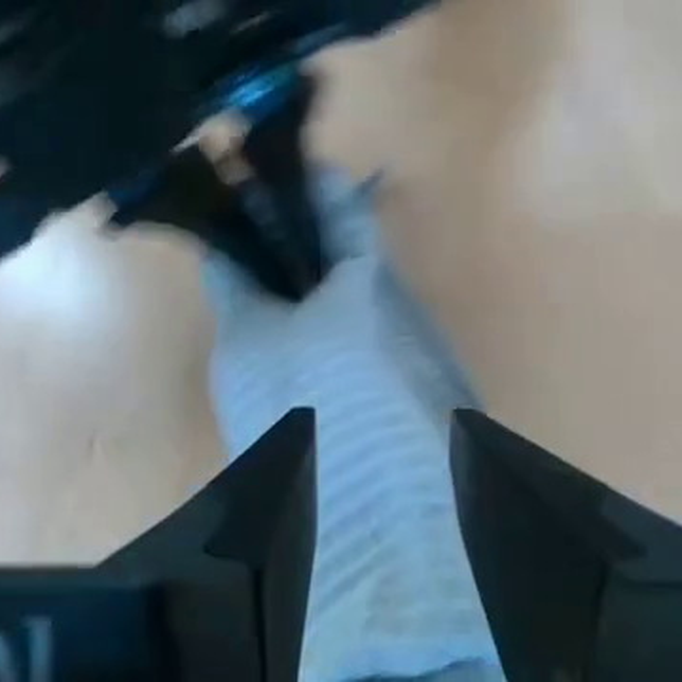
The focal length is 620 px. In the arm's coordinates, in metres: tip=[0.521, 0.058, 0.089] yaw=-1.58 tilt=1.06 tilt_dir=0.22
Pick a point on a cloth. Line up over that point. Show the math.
Cloth: at (343, 353)
Spot straight below the gripper: (473, 586)
Offset right in the image ~ -0.029 m
Offset up in the image ~ 0.073 m
Image right, in the arm's axes = (cos(yaw), sin(yaw)) = (cos(-1.58), sin(-1.58)) = (-0.009, -1.000)
Image up, in the arm's axes = (-sin(yaw), cos(yaw)) = (1.000, -0.009)
Move = offset right * image right + offset up * image up = -0.029 * (-0.009, -1.000) + 0.073 * (1.000, -0.009) = (0.073, 0.028) m
New position = tip + move = (0.521, 0.058) + (0.073, 0.028) = (0.594, 0.086) m
Length of the move = sqrt(0.073**2 + 0.028**2) = 0.078 m
Lined up before the move (within 0.02 m)? 0.078 >= 0.02, so no
